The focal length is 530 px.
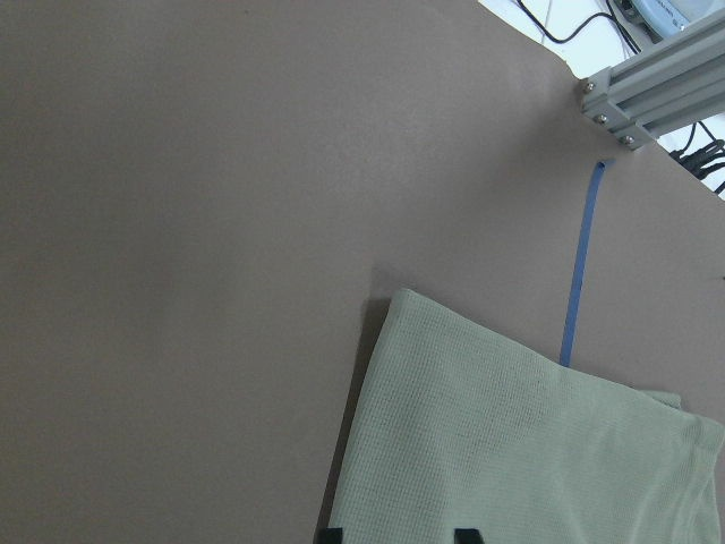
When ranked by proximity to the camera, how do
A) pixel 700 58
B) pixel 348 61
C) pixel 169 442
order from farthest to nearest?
1. pixel 700 58
2. pixel 348 61
3. pixel 169 442

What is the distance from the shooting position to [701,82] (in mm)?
346

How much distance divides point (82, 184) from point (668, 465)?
43.3cm

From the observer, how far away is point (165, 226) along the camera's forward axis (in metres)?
0.247

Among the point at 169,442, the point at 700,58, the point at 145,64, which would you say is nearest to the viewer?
the point at 169,442

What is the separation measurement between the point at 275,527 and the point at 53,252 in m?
0.160

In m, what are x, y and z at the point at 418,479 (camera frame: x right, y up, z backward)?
(0.031, -0.113, -0.291)

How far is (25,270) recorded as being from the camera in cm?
21.6

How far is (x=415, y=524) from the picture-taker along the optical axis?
0.286 meters

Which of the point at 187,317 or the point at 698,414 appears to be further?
the point at 698,414

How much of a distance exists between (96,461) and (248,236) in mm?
120

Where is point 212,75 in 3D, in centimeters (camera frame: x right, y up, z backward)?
(-7.7, 10.2, -27.0)

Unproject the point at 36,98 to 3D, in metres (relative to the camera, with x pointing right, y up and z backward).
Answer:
(-0.142, 0.077, -0.228)

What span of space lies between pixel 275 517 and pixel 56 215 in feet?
0.554

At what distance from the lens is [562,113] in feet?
1.316

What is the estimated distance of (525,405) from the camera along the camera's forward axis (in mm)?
331

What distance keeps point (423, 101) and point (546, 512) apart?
10.71 inches

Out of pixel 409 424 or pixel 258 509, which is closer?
pixel 258 509

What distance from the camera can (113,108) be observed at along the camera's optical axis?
24.4 centimetres

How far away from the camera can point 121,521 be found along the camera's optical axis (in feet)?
0.718

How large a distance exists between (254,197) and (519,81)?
228 millimetres

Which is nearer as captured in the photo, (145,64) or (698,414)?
(145,64)

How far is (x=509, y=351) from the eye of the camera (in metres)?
0.313
